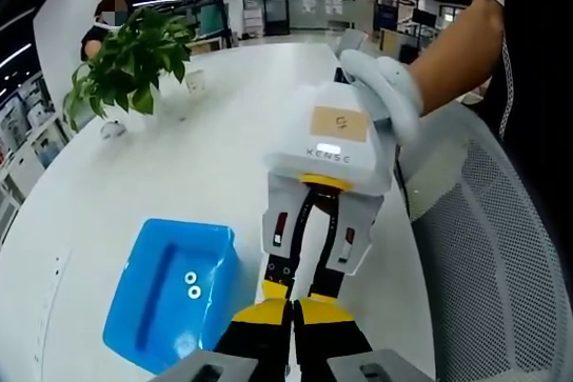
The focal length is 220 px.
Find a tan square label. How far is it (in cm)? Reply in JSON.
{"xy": [339, 123], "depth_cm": 9.5}
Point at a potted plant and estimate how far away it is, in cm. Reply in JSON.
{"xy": [150, 45], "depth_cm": 34.2}
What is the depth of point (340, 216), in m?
0.16
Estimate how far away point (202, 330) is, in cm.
15.1
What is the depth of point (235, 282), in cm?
23.8
